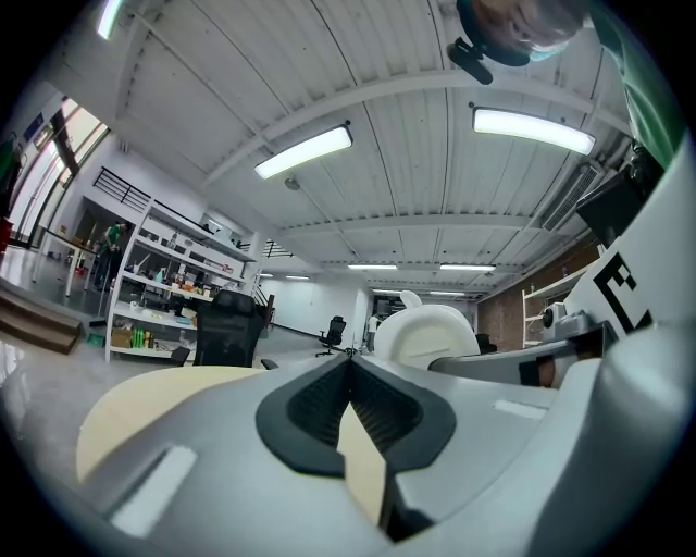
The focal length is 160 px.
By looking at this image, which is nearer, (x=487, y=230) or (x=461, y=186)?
(x=461, y=186)

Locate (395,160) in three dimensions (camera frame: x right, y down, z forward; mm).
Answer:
(576, -1367, 1619)

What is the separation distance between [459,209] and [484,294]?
4.191 meters

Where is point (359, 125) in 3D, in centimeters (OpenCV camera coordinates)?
(14.0, -152.3, 128.4)

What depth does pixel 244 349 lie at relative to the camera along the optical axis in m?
1.086

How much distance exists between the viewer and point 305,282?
561.7 centimetres

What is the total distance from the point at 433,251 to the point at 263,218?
386.6 centimetres

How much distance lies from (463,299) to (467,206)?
4400mm

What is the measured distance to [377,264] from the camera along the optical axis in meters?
3.838

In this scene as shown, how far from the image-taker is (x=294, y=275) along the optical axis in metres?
5.669

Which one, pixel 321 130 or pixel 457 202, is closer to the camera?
pixel 321 130

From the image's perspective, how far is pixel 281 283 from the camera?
5823 mm

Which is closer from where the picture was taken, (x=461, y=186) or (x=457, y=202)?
(x=461, y=186)

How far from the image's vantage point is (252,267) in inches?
113.85

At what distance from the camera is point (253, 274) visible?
2.851 metres

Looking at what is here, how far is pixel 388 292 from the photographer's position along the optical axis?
5.282 metres

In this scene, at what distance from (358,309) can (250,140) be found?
4.665m

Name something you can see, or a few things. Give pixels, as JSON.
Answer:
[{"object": "soap dish", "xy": [425, 335]}]
